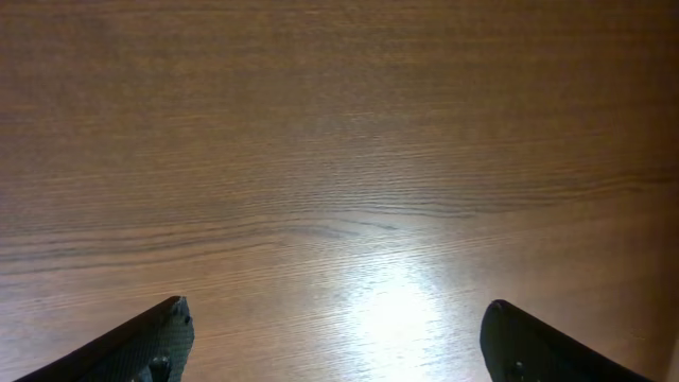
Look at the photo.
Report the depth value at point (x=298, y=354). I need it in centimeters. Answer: Approximately 30.7 cm
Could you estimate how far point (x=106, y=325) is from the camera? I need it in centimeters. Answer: Approximately 26.1 cm
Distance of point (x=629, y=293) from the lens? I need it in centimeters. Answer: Approximately 38.7 cm
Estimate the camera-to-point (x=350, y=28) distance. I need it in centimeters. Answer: Approximately 24.8 cm
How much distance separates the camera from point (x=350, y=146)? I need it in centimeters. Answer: Approximately 27.0 cm
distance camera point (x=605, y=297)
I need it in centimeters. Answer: Approximately 37.9 cm
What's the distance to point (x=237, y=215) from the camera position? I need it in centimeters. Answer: Approximately 26.3 cm
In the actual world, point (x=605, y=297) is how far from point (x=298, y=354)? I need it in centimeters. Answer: Approximately 34.2 cm
